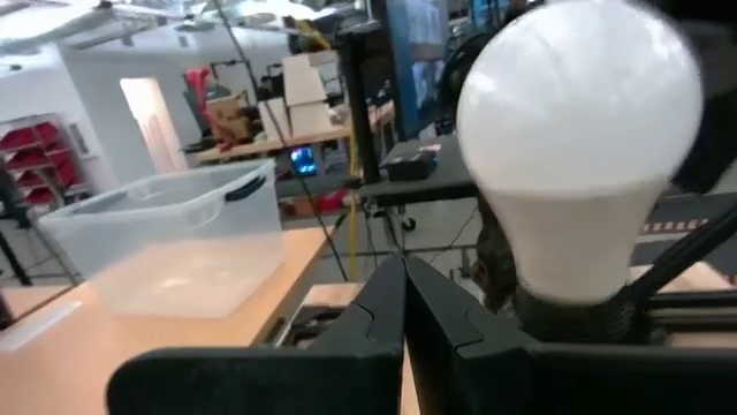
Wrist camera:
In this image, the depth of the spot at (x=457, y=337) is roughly 6.2 cm.
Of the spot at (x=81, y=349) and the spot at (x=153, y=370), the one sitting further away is the spot at (x=81, y=349).
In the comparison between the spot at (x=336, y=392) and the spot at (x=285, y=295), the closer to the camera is the spot at (x=336, y=392).
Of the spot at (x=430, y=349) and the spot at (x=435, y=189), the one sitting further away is the spot at (x=435, y=189).
